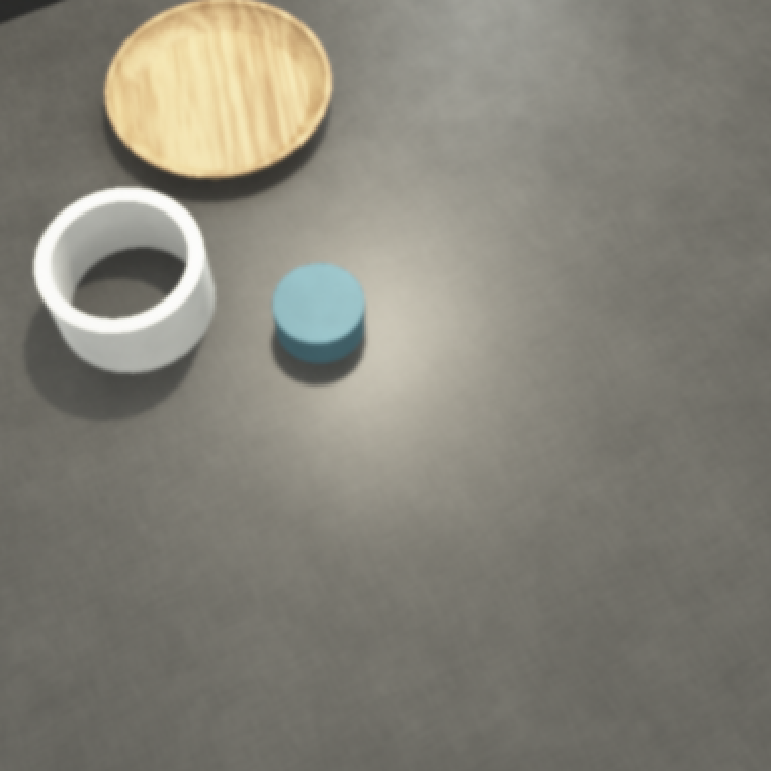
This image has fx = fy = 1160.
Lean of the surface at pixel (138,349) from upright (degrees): 0
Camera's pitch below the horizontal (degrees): 64
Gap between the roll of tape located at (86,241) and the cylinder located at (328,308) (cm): 3.7
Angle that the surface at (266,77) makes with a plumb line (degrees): 90
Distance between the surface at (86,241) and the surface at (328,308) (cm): 14.7
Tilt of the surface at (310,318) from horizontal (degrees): 0
